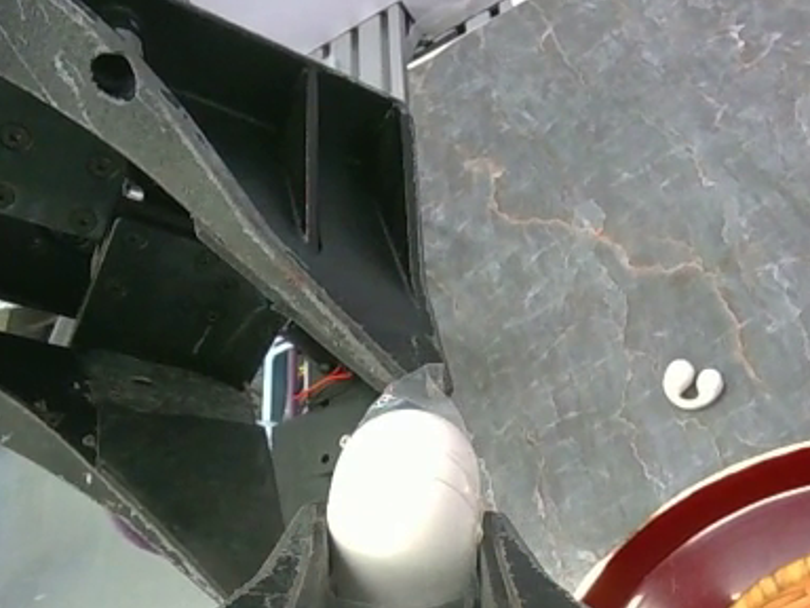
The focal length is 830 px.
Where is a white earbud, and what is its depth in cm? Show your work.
Pixel: (682, 376)
Edge pixels: (662, 378), (719, 395)
Apparent size = √((719 − 662)² + (395 − 378)²) = 59 px
True size ≈ 2.8 cm
Distance from the camera = focal length × true size / apparent size = 830 × 2.8 / 59 = 39.4 cm
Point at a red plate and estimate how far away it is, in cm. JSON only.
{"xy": [770, 509], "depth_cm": 36.5}
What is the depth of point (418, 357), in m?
0.14
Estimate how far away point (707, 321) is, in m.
0.42
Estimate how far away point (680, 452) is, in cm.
40.4
